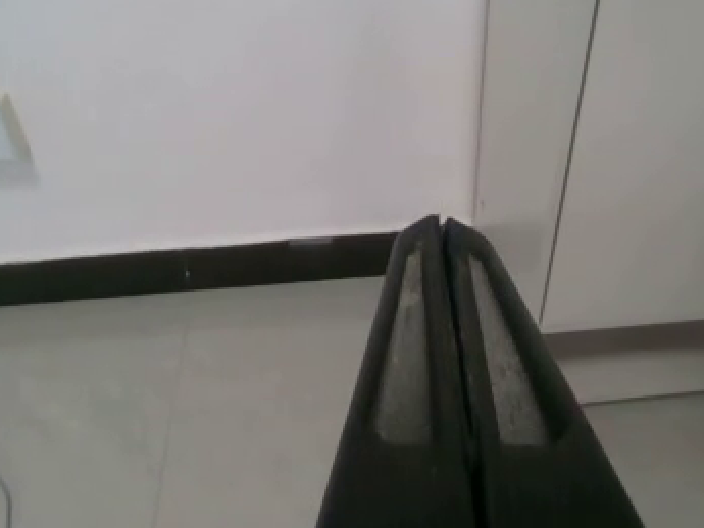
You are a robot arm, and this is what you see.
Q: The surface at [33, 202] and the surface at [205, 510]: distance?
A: About 44.8cm.
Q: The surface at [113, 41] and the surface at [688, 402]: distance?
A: About 82.8cm.
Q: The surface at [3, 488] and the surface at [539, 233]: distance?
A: About 66.7cm.
